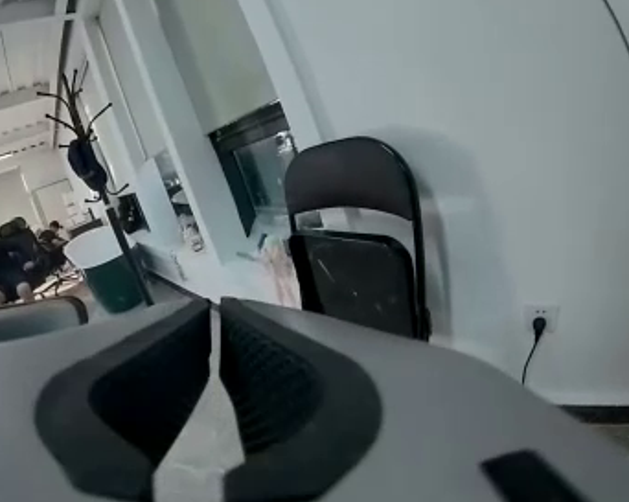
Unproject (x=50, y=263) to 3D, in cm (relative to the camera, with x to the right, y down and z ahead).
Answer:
(-314.3, 40.1, 249.5)

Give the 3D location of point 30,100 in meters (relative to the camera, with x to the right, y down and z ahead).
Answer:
(-3.676, -1.804, 1.991)

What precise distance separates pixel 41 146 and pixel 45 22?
3.119 metres

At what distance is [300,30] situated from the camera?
2.077 feet

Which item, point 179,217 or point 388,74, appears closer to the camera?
point 388,74

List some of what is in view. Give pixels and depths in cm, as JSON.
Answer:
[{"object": "chair", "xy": [361, 251], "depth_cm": 79.6}]

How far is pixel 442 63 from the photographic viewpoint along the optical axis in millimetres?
534

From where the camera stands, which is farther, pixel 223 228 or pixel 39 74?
pixel 39 74

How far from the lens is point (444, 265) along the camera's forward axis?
32.74 inches

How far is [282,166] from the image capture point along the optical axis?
136.3cm

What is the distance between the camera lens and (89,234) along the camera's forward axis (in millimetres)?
2542

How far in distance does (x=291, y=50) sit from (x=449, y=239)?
2.257ft

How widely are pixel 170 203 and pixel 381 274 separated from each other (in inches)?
76.75

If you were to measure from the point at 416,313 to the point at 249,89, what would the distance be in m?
1.029

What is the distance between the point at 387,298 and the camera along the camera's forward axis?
806 millimetres

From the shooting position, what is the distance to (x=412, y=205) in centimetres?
65.3

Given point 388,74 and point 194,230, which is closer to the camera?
point 388,74

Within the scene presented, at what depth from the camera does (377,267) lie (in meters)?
0.782
